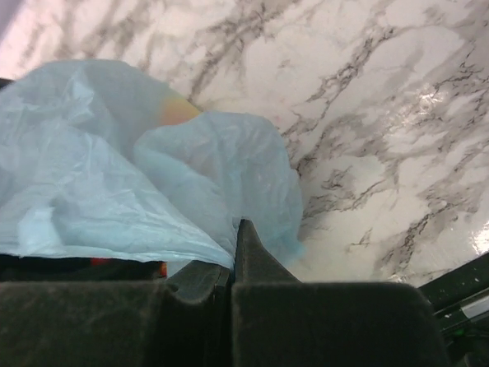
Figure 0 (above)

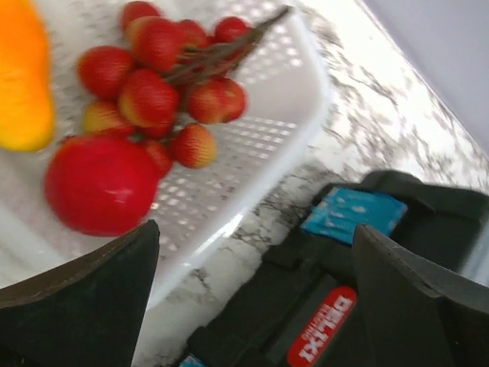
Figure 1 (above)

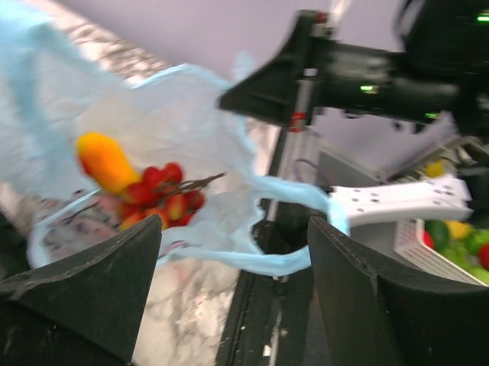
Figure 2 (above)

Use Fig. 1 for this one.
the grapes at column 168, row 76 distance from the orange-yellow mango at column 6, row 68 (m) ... 0.10
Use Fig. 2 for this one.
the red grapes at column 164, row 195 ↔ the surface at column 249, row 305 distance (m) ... 0.23
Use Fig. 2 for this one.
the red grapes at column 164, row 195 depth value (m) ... 0.47
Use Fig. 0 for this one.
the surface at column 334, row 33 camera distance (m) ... 0.32
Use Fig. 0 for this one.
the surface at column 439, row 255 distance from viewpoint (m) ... 0.28
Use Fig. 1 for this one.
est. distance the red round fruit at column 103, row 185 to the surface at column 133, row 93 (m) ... 0.07
